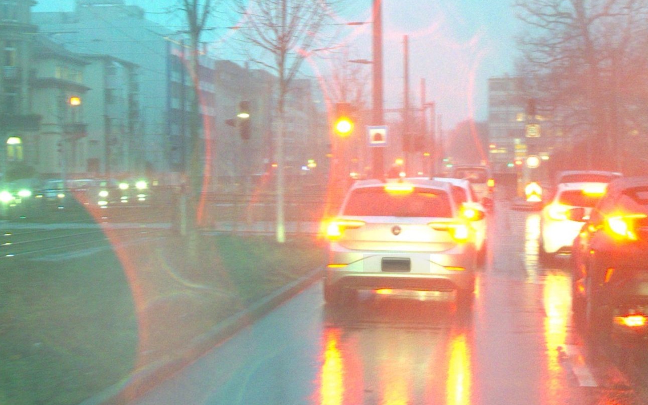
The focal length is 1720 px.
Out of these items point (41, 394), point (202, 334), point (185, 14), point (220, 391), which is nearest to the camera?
point (41, 394)

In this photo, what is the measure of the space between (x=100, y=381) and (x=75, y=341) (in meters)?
2.50

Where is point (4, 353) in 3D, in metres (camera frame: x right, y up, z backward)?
(-2.38, -1.12, -12.76)

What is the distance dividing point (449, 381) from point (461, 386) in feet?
0.67

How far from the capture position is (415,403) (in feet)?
61.9

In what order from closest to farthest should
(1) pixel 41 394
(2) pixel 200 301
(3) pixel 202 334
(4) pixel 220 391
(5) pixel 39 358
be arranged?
(1) pixel 41 394 < (4) pixel 220 391 < (5) pixel 39 358 < (3) pixel 202 334 < (2) pixel 200 301

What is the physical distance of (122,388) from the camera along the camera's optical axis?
37.2 ft

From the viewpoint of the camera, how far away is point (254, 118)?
159 ft

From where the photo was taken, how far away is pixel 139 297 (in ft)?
64.9

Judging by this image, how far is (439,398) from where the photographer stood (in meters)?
18.9

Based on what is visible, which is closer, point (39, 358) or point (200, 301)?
point (39, 358)

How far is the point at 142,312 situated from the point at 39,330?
67.0 inches

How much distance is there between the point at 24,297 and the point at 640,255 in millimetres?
7418

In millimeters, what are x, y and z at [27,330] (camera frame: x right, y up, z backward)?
(-2650, -1140, -15349)

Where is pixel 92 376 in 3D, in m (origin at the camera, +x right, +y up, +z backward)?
(-1.60, -1.19, -11.86)

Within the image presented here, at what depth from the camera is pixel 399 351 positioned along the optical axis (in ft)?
62.2

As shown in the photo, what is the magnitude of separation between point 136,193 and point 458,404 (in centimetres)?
5887

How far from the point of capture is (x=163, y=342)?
13875 millimetres

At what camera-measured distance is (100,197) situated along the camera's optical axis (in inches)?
2999

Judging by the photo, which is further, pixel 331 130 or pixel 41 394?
pixel 331 130

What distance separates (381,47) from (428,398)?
31.4 meters

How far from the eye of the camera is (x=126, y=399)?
10.8 metres
